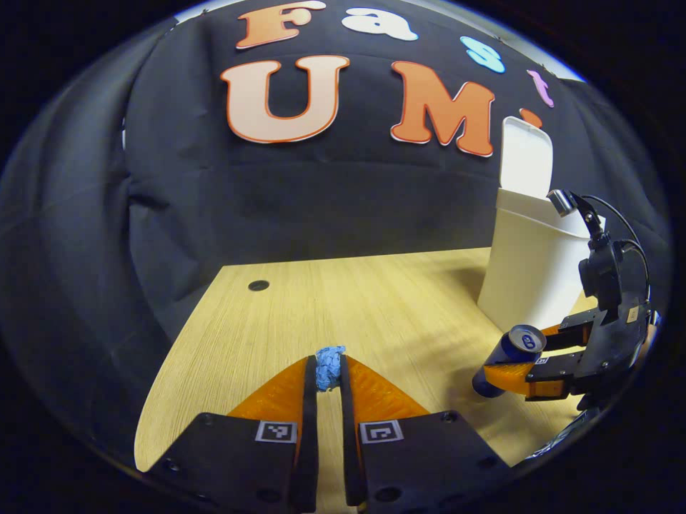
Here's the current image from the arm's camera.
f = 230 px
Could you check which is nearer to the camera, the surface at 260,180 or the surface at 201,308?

surface at 201,308

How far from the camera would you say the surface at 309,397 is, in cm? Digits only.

8.6

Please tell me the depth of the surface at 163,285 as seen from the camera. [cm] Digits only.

45.2

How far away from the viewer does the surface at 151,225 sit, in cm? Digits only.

40.5

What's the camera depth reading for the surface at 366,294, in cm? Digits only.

49.1

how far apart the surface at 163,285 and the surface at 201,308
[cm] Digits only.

16.8

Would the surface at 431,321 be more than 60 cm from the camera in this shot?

No.

